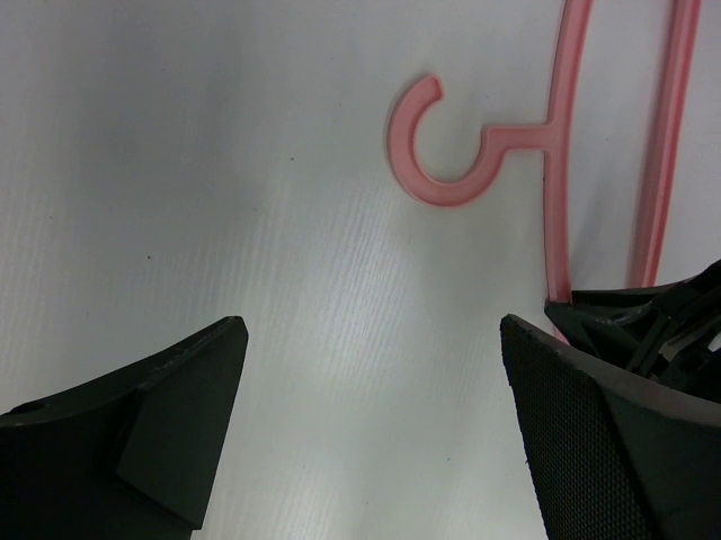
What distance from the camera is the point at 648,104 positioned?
313 millimetres

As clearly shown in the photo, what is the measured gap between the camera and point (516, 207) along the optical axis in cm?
29.5

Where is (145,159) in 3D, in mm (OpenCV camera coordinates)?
(-105, -53, 209)

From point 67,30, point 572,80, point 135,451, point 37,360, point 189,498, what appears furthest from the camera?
point 572,80

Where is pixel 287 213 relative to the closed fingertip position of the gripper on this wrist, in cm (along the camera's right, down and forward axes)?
(-4.4, -5.1, 9.1)

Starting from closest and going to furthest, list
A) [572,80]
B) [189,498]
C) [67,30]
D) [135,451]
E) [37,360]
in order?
1. [135,451]
2. [189,498]
3. [67,30]
4. [37,360]
5. [572,80]

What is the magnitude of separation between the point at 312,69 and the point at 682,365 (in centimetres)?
23.7

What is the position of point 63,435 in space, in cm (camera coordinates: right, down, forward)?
(-4.5, 2.5, 6.5)

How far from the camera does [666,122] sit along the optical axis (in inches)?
12.73

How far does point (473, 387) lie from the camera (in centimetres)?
32.2

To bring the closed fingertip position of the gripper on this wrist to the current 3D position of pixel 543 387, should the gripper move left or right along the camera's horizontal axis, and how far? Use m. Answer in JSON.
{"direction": "right", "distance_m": 0.044}

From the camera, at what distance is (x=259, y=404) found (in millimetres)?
264

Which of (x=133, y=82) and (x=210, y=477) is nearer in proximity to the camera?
(x=210, y=477)

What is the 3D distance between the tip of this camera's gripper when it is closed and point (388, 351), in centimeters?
14.3

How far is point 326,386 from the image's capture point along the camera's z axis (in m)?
0.277

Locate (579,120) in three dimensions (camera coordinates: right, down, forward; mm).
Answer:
(144, -101, 295)

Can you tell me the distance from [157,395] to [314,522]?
0.257 meters

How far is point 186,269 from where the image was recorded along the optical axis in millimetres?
229

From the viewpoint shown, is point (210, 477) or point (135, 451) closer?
point (135, 451)

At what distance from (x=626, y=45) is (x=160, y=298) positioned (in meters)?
0.335

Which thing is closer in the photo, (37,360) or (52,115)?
(52,115)

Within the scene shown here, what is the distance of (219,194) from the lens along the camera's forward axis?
0.225m

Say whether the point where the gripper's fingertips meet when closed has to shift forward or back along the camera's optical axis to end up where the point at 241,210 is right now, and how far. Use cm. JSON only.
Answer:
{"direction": "forward", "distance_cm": 8.2}

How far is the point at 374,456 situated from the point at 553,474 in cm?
22.0

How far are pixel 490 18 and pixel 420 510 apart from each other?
342 millimetres

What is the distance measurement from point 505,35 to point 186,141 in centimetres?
19.3

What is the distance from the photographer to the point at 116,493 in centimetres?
7.8
